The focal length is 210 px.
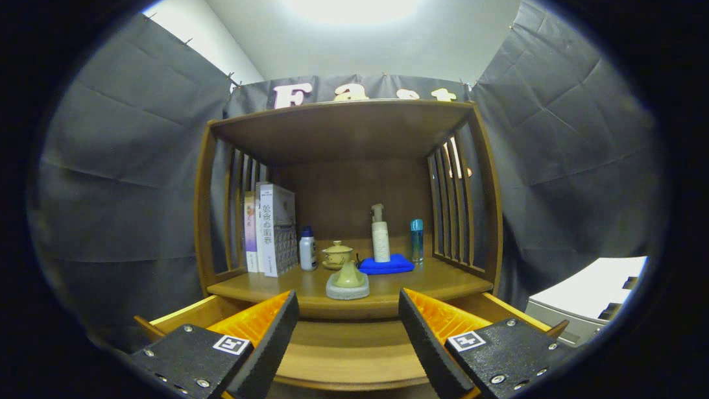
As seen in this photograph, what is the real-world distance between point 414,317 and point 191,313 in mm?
352

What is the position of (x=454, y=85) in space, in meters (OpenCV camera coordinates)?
(0.837, -1.079, 1.377)

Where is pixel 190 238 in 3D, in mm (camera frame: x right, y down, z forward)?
(-780, 210, 776)

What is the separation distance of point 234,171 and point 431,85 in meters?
1.611

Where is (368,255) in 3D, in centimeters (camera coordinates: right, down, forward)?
(4.3, 19.6, 63.0)

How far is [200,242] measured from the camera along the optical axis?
30.7 centimetres

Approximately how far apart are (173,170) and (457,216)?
3.810 ft

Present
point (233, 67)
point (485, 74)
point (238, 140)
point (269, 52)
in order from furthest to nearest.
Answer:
point (269, 52) > point (233, 67) > point (485, 74) > point (238, 140)

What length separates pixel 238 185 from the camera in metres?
0.474

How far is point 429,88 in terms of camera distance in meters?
1.372

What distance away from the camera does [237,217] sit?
462 mm

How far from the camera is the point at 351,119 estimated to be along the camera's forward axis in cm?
40.7

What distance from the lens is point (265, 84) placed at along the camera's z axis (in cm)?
134.7

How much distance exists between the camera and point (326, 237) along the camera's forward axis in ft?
2.110

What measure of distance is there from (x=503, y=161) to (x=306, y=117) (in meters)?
1.150

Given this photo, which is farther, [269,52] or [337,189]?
[269,52]

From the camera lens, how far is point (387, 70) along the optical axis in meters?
1.717

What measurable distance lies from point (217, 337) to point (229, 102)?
5.515 ft

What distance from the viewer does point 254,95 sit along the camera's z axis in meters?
1.295

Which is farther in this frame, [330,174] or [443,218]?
[330,174]

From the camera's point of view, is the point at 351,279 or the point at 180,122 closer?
the point at 351,279

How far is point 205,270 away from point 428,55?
2.428 metres

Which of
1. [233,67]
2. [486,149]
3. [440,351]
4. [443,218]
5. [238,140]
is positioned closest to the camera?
[440,351]
